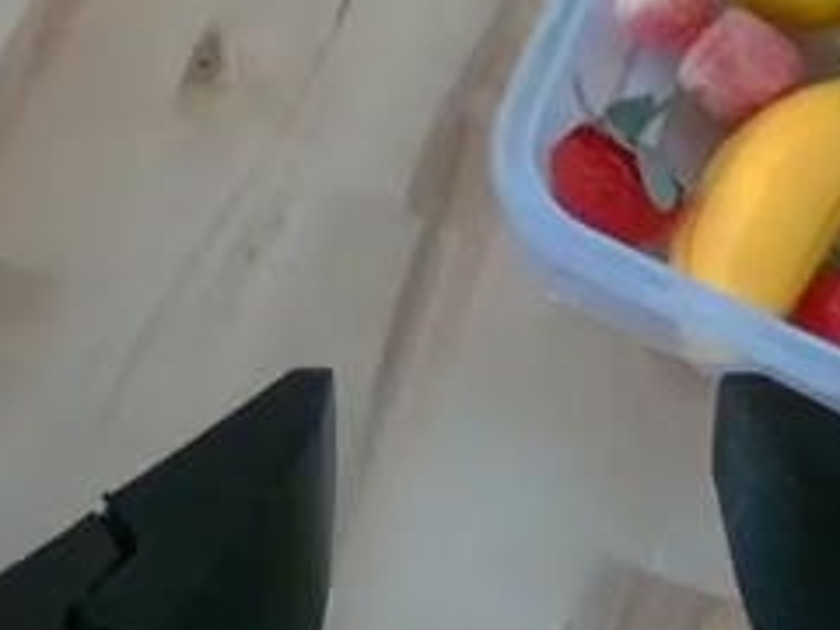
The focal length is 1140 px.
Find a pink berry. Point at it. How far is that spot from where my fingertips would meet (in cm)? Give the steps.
Where the fingertips would meet: at (531, 419), depth ≈ 11.0 cm
Pink berry: at (740, 64), depth ≈ 28.8 cm
Ahead = object depth − fingertip depth = 28.8 − 11.0 = 17.8 cm
Right of the fingertips ≈ 7.0 cm
Down from the fingertips ≈ -5.9 cm
Distance = √(ahead² + right² + down²) = √(17.8² + 7.0² + (-5.9)²) = 20.0 cm
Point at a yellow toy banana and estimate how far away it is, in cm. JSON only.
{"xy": [817, 159], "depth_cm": 27.1}
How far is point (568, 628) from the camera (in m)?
0.26
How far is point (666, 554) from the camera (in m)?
0.27
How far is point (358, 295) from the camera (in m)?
0.28
